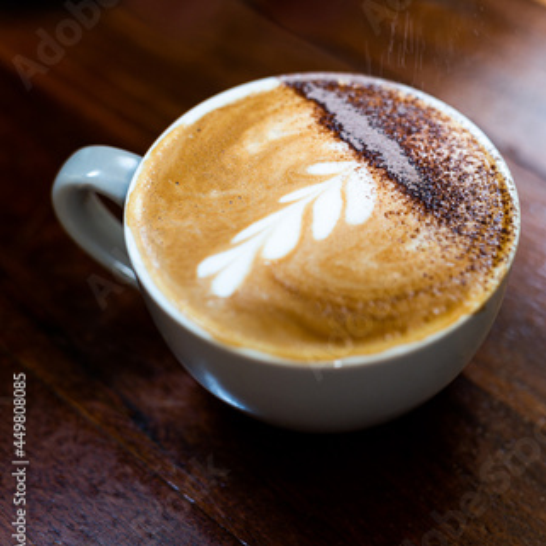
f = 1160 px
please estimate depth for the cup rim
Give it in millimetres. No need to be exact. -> 325 mm.
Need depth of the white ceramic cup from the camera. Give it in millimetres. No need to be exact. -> 269 mm.
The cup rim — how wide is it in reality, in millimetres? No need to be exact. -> 107 mm.
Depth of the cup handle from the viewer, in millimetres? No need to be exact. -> 320 mm.
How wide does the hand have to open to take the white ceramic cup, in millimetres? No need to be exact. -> 105 mm.
